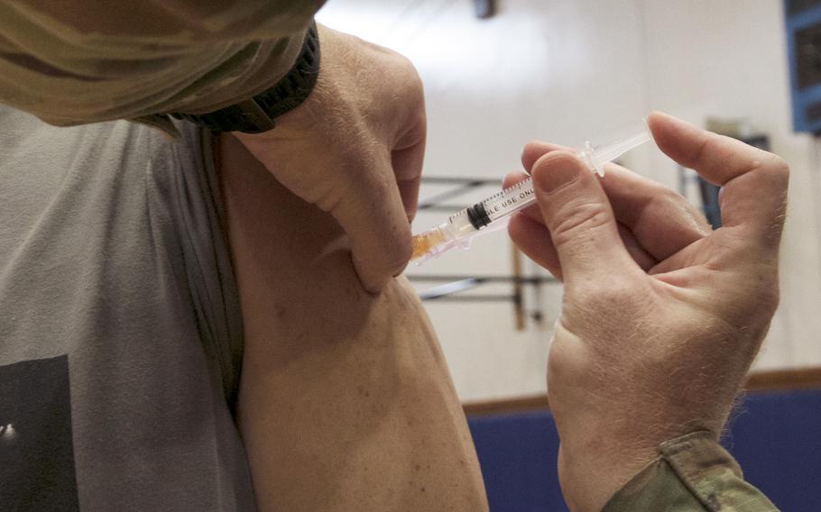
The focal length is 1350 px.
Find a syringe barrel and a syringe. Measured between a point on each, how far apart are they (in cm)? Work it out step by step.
Syringe barrel: at (502, 204), depth ≈ 50.7 cm
Syringe: at (506, 204), depth ≈ 50.4 cm
Gap in the image plane ≈ 0.2 cm
Depth gap = 50.7 − 50.4 = 0.3 cm
Total distance = √(gap in the image plane² + depth gap²) = √(0.2² + 0.3²) = 0.4 cm
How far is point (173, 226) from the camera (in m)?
0.441
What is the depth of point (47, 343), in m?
0.415
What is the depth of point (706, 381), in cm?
41.5
